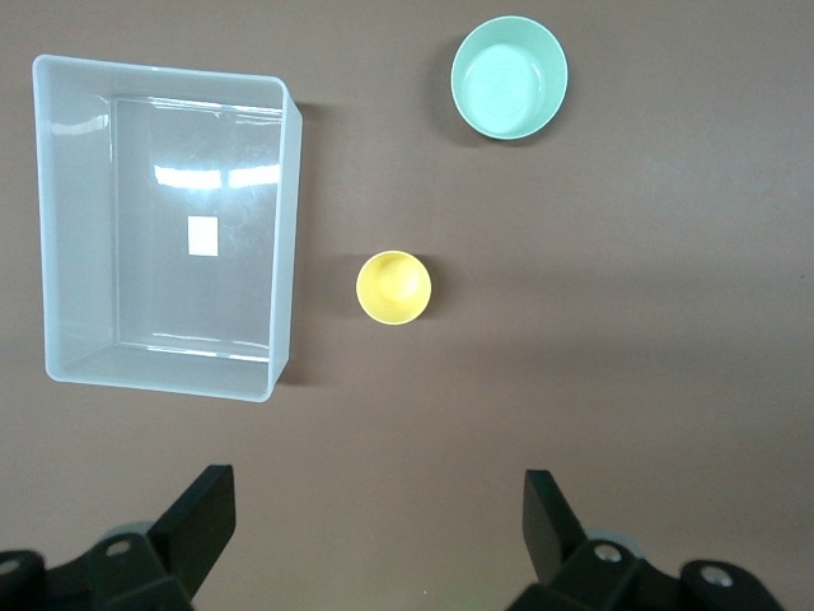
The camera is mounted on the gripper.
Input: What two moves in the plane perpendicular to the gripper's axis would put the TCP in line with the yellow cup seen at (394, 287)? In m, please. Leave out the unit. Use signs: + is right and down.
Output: -0.009, -0.053
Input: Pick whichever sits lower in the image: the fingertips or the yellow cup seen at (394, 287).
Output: the fingertips
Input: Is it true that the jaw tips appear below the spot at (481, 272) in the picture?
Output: yes
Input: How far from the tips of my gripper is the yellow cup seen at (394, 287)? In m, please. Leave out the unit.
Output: 0.428
